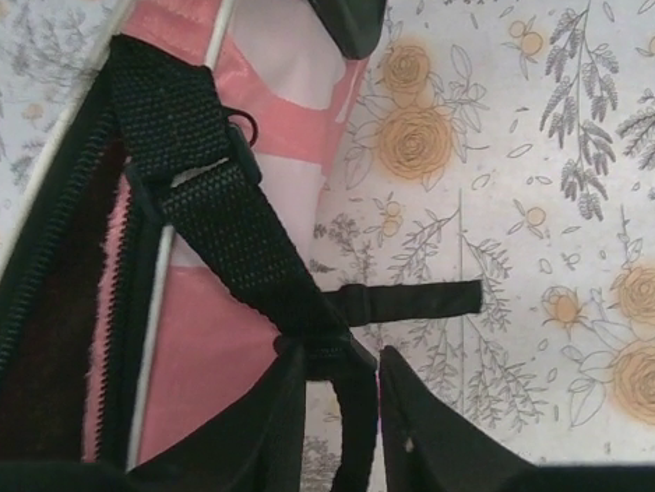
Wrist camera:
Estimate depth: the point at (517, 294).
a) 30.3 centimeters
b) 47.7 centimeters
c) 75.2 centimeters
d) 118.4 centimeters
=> a
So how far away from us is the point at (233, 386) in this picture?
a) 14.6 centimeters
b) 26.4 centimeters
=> a
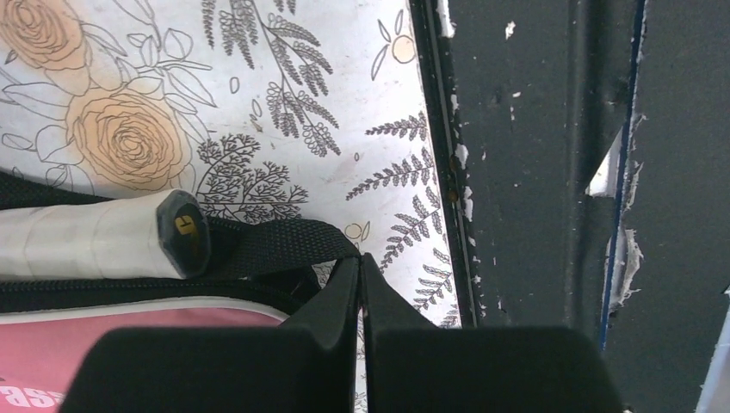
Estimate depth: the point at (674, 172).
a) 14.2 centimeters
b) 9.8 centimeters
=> a
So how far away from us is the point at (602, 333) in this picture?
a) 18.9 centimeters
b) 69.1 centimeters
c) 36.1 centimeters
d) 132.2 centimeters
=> a
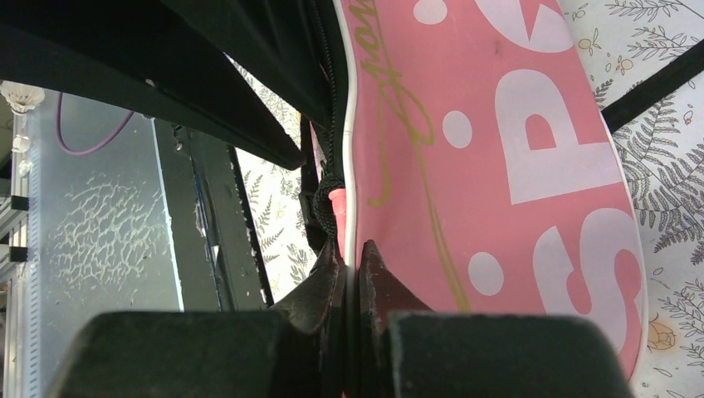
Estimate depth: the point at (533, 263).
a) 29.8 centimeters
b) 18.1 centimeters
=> b
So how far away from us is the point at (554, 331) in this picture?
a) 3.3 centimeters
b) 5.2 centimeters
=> a
